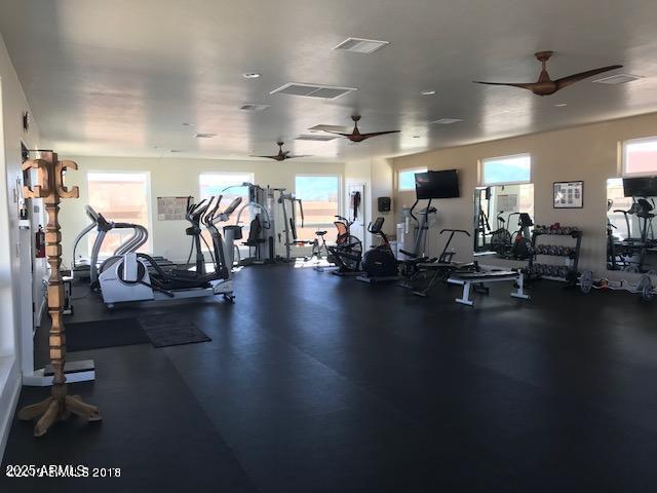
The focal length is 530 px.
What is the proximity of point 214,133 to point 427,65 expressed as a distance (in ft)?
14.8

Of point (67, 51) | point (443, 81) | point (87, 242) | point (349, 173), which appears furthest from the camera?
point (349, 173)

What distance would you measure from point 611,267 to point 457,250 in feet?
10.8

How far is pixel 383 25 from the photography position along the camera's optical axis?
367cm

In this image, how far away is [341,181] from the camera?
13953 mm

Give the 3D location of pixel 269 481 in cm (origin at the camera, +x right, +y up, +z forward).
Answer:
(-26, -104, 237)

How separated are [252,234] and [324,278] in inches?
112

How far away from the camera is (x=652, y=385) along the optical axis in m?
3.58

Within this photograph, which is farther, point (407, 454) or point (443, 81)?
point (443, 81)

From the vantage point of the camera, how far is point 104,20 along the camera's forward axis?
350cm

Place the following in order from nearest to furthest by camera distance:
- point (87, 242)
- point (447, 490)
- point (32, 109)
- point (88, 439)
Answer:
point (447, 490), point (88, 439), point (32, 109), point (87, 242)

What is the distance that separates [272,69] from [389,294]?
3.88 metres

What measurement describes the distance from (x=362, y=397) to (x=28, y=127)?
15.4ft

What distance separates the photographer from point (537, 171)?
9.05 m

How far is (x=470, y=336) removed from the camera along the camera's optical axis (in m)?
5.02

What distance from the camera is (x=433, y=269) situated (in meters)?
7.78

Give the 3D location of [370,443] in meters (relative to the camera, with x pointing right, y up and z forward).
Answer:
(0.21, -1.02, 2.75)

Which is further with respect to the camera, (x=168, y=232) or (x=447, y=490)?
(x=168, y=232)

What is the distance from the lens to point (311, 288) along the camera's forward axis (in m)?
8.17

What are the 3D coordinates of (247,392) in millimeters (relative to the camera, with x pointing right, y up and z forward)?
(-532, -965, 3518)

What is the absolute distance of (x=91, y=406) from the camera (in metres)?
3.10

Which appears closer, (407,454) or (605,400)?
(407,454)

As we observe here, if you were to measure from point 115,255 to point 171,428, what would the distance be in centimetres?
459
